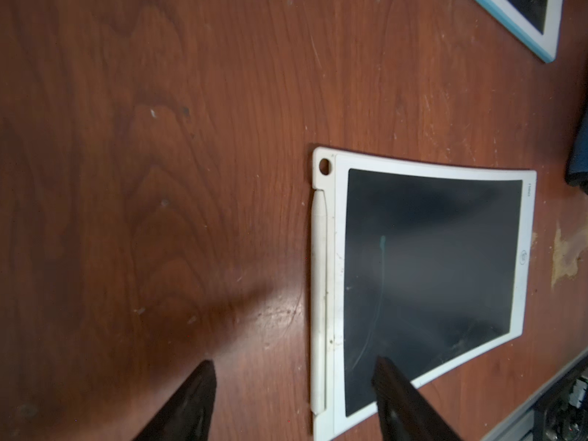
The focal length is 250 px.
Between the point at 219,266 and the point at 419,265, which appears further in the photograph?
the point at 419,265

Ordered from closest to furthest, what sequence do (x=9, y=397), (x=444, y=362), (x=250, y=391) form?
1. (x=9, y=397)
2. (x=250, y=391)
3. (x=444, y=362)

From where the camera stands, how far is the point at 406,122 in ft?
0.517

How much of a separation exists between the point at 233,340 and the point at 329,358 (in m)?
0.058

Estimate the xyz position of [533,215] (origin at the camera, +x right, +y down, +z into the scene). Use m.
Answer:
(0.240, -0.005, 0.244)

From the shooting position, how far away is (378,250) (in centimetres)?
15.0

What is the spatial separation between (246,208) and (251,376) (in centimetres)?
7.8

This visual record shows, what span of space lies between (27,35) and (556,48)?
1.223ft

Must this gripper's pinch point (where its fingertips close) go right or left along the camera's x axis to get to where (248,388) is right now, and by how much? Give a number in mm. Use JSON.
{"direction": "left", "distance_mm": 24}

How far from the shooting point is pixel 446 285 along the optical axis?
18.5 cm

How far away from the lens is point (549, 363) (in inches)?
11.64

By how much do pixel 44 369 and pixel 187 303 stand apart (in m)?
0.049

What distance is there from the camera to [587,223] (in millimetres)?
312

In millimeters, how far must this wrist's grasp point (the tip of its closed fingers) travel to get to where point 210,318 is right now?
44

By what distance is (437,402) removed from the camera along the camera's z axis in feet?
0.639

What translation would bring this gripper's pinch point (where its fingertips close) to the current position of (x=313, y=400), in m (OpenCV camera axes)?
(0.010, 0.043, 0.044)

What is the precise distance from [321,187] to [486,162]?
162 mm

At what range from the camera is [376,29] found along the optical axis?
14.2cm

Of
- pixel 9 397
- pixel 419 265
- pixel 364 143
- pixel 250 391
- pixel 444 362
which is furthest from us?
pixel 444 362

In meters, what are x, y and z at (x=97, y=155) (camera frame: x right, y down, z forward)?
(-0.070, -0.022, 0.090)

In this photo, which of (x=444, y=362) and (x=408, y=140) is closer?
(x=408, y=140)

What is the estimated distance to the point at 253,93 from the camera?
11.3 centimetres

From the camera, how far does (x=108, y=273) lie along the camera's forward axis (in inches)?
3.68

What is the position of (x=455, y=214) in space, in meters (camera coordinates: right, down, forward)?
(0.121, -0.004, 0.183)

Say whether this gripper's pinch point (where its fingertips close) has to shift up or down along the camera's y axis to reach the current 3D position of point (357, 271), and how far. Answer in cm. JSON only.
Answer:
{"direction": "up", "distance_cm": 2.4}

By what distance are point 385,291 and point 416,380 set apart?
0.259 feet

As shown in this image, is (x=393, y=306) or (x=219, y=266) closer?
(x=219, y=266)
